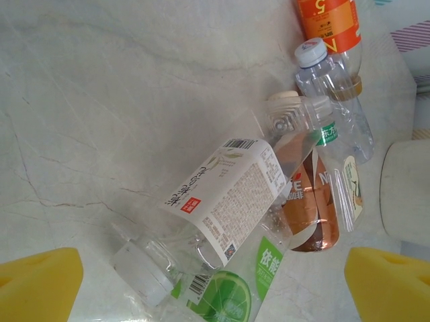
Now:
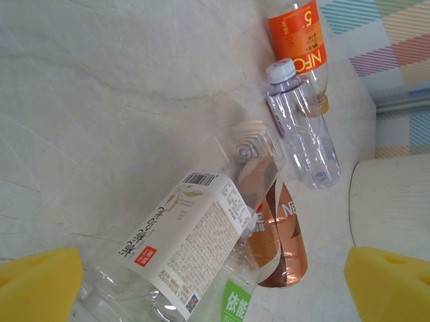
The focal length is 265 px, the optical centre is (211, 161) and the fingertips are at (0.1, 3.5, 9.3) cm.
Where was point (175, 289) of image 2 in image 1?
[216, 235]
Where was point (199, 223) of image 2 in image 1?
[239, 180]
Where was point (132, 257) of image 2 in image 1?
[177, 206]
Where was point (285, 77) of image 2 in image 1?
[316, 60]
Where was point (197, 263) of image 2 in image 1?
[236, 216]
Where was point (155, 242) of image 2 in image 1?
[199, 194]
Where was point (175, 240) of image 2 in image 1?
[218, 193]
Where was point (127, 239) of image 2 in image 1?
[172, 193]
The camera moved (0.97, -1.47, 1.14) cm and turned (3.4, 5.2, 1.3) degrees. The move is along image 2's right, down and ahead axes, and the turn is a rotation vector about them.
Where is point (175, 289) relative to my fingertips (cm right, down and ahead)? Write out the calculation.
Same point in image 1: (216, 235)
Lens distortion: small
Corrected for the turn = (216, 235) rotated by (-3.4, -5.2, -1.3) degrees = (194, 253)
Disparity in y = 253 − 289 = -36 px
Pixels from centre = 253 − 161 = 92 px
Depth = (focal length × move down − pixels from centre × move ahead) / disparity = (265 × (-1.47) − 92 × 1.14) / (-36) = (-389.55 − 104.88) / (-36) = -494.43 / (-36) = 13.7 cm
Right of the camera = (x − centre x) × depth / focal length = (175 − 211) × 13.7 / 265 = -1.9 cm
Down from the camera = (y − centre y) × depth / focal length = (289 − 161) × 13.7 / 265 = 6.6 cm
Offset = (right, down, depth) − fingertips = (-1.9, 6.6, 13.7) − (0.1, 3.5, 9.3) = (-2.0, 3.1, 4.4) cm
If I closed now, would that point be between the fingertips? no
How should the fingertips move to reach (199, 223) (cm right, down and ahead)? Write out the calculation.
Same point in image 1: (239, 180)
Lens distortion: small
Corrected for the turn = (239, 180) rotated by (-3.4, -5.2, -1.3) degrees = (216, 195)
Disparity in y = 195 − 223 = -28 px
Pixels from centre = 195 − 161 = 34 px
Depth = (focal length × move down − pixels from centre × move ahead) / disparity = (265 × (-1.47) − 34 × 1.14) / (-28) = (-389.55 − 38.76) / (-28) = -428.31 / (-28) = 15.3 cm
Right of the camera = (x − centre x) × depth / focal length = (199 − 211) × 15.3 / 265 = -0.7 cm
Down from the camera = (y − centre y) × depth / focal length = (223 − 161) × 15.3 / 265 = 3.6 cm
Offset = (right, down, depth) − fingertips = (-0.7, 3.6, 15.3) − (0.1, 3.5, 9.3) = (-0.8, 0.1, 6.0) cm
If I closed now, would that point be between the fingertips? no
